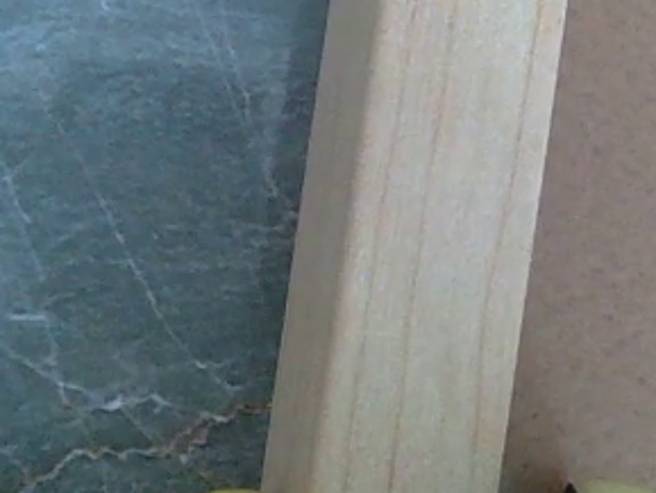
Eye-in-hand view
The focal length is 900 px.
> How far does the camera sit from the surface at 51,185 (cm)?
roughly 9.8 cm
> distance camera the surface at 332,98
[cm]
roughly 9.5 cm
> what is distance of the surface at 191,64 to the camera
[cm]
roughly 10.0 cm
